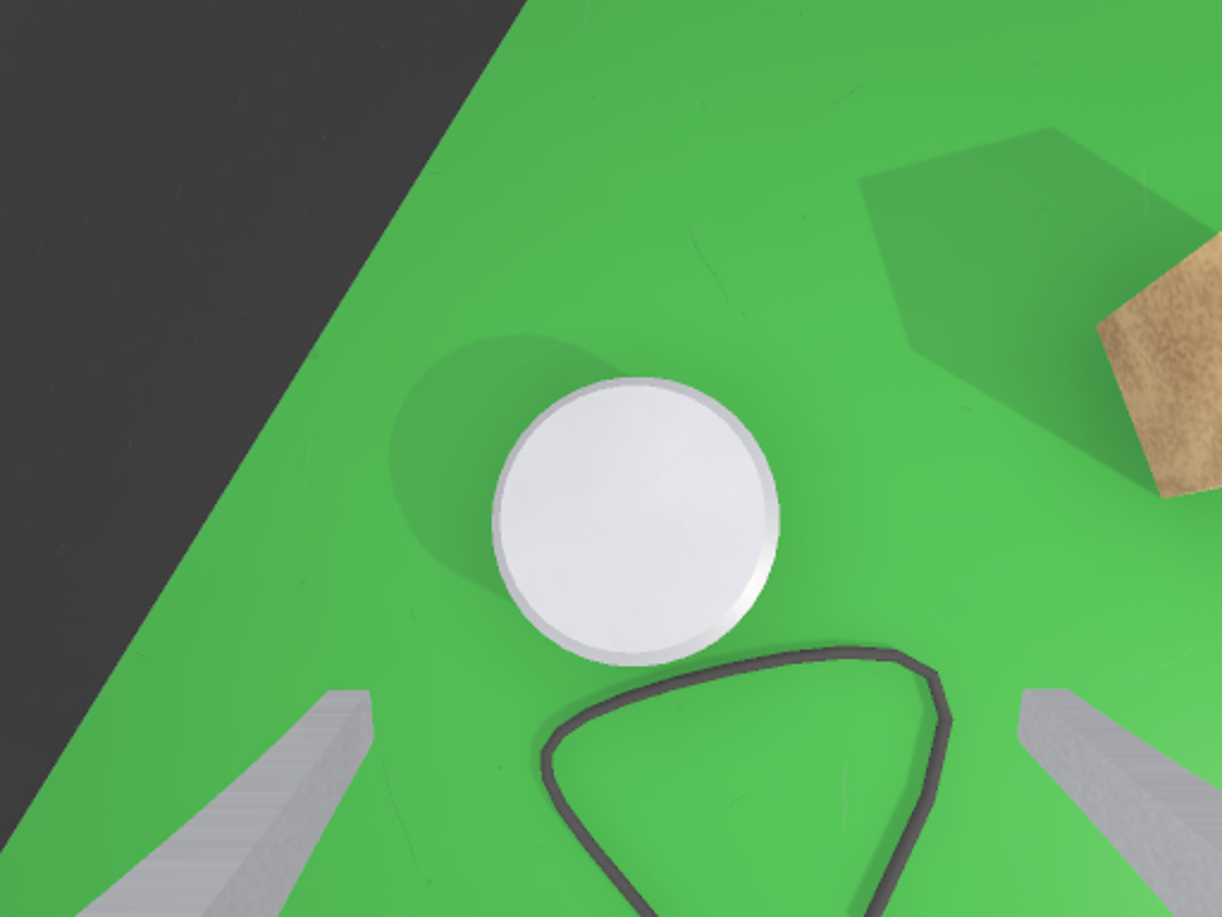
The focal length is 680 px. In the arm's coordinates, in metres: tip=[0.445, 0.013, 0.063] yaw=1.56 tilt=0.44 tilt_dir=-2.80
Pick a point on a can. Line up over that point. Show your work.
Can: pixel (636, 521)
Going straight down, the gripper lands at: (715, 647)
Error right in the picture ~ -0.021 m
Error up in the picture ~ 0.037 m
Picture right, in the arm's axes = (cos(yaw), sin(yaw)) = (cos(1.56), sin(1.56)) = (0.011, 1.000)
Picture up, in the arm's axes = (-sin(yaw), cos(yaw)) = (-1.000, 0.011)
Move = error right * picture right + error up * picture up = -0.021 * (0.011, 1.000) + 0.037 * (-1.000, 0.011) = (-0.037, -0.021) m
Goal = tip + move = (0.445, 0.013) + (-0.037, -0.021) = (0.408, -0.008) m
Distance to move = sqrt((-0.037)**2 + (-0.021)**2) = 0.043 m
Lined up to begin with (within 0.02 m)? 0.043 >= 0.02, so no
